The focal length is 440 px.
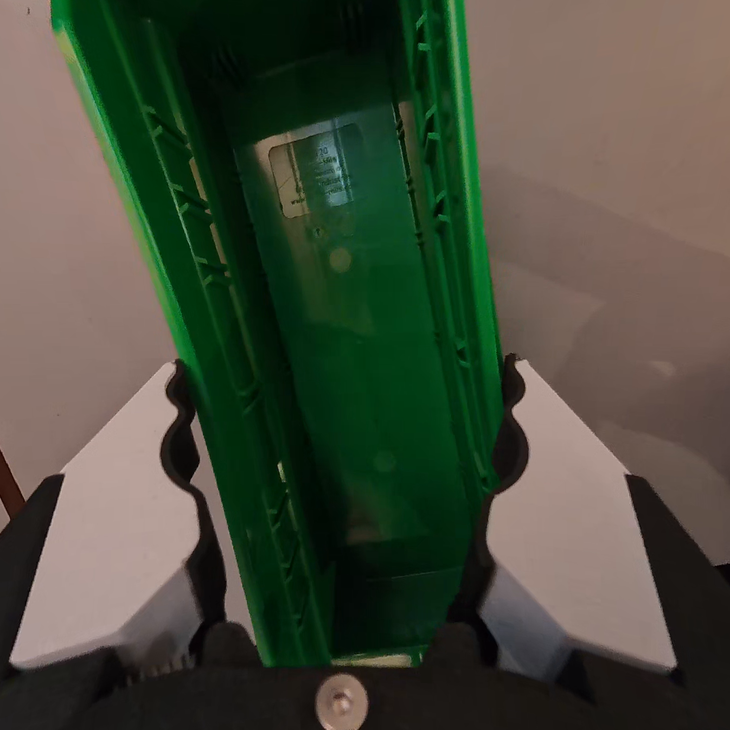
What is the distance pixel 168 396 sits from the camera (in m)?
0.107

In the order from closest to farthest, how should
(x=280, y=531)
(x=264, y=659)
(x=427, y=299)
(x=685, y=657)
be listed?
(x=685, y=657) → (x=264, y=659) → (x=280, y=531) → (x=427, y=299)

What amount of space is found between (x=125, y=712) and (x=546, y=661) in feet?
0.179

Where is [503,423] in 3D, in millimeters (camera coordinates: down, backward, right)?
(14, -104, 32)

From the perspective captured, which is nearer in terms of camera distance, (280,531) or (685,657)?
(685,657)

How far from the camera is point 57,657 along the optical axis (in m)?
0.052

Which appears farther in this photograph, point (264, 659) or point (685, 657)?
point (264, 659)

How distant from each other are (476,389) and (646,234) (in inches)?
8.29

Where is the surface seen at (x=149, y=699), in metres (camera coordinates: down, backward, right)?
(0.038, -0.045, -0.024)

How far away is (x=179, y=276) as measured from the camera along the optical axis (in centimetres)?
13.3

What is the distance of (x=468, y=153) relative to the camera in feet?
0.416

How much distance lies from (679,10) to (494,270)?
0.164m

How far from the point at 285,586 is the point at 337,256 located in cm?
14.6

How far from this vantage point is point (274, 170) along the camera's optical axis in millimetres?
205

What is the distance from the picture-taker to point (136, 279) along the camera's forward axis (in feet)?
0.996

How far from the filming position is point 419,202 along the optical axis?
19.2 centimetres

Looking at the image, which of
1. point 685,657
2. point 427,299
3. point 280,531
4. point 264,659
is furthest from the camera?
point 427,299

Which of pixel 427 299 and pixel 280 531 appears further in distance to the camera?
pixel 427 299

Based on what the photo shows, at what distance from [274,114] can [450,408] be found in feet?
0.507

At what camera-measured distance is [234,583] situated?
33.8 centimetres

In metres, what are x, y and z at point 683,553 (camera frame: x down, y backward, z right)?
(0.031, -0.071, 0.051)

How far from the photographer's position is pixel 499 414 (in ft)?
0.436

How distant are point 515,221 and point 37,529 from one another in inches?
11.41
